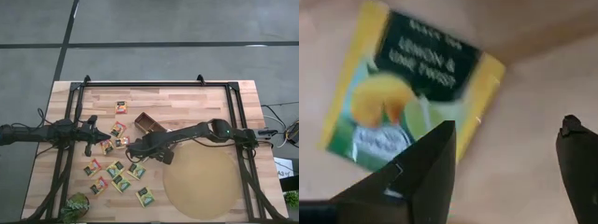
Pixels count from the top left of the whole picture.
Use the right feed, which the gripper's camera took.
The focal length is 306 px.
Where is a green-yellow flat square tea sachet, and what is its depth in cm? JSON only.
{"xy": [411, 87], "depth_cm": 13.5}
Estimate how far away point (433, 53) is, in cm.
13.1
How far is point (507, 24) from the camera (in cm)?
12.8
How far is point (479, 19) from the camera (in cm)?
12.8
